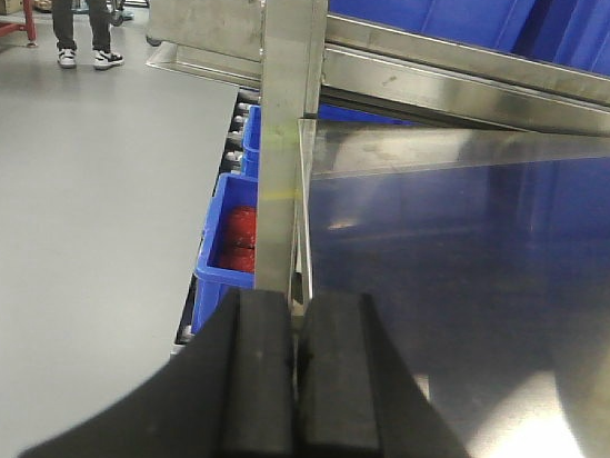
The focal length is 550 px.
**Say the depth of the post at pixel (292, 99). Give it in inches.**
23.2 inches

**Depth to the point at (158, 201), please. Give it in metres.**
1.774 metres

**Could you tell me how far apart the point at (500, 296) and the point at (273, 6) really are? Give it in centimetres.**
36.2 centimetres

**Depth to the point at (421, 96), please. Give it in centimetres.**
60.9 centimetres

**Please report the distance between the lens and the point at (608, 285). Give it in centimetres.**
37.4 centimetres

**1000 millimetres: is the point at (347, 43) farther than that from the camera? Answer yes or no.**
no

